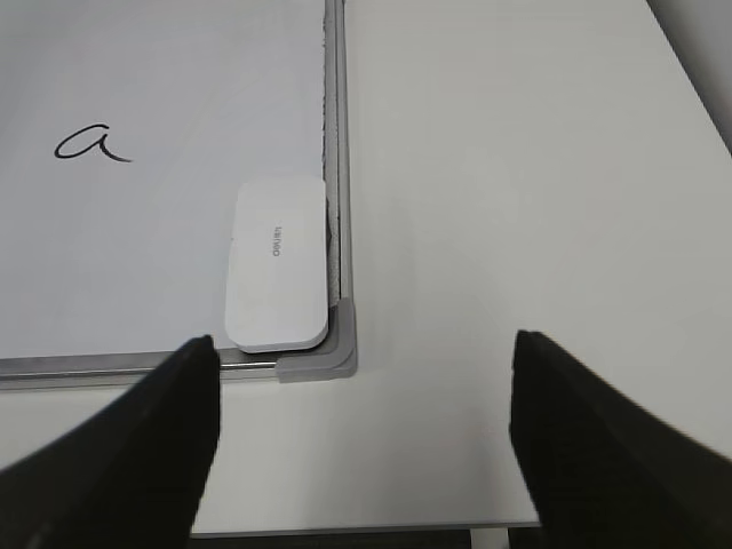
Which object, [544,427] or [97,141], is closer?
[544,427]

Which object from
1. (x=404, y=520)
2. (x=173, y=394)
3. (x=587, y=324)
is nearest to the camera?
(x=173, y=394)

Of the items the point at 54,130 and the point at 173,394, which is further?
the point at 54,130

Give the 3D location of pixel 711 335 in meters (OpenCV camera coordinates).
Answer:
(0.210, 0.050, 0.346)

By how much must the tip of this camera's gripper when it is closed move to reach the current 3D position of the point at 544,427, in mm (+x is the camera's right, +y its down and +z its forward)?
(33, 6, -19)

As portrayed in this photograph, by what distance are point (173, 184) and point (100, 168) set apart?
2.54 inches

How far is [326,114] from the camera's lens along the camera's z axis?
467mm

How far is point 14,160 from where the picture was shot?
1.489 ft

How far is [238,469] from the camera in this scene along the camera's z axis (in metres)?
0.314

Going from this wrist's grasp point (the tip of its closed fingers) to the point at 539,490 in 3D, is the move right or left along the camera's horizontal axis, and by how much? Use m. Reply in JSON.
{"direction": "right", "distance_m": 0.033}

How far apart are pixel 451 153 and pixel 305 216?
13.7 cm

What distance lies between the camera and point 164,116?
0.478 metres

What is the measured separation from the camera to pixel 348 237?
1.291 ft

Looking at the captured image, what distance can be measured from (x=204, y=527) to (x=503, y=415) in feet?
0.572

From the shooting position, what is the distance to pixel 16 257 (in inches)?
15.66

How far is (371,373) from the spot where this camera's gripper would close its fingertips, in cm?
22.7

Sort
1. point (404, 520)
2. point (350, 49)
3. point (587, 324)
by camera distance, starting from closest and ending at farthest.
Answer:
point (404, 520) → point (587, 324) → point (350, 49)

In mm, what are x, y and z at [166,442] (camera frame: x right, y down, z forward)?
(-32, 30, 90)

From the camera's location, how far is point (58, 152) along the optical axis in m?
0.456

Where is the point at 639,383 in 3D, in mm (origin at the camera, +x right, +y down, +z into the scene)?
(159, 76, 331)

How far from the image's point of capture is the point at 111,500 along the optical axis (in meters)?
0.070

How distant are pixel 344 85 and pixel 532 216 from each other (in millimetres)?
204

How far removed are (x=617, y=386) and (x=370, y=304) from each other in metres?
0.156

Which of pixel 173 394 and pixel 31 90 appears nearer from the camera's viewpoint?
pixel 173 394

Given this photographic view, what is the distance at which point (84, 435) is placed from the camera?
0.080 m

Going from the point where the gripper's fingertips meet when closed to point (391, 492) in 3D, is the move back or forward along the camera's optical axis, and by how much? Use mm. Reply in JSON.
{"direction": "forward", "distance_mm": 183}

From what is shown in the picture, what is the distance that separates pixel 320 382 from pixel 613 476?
274mm
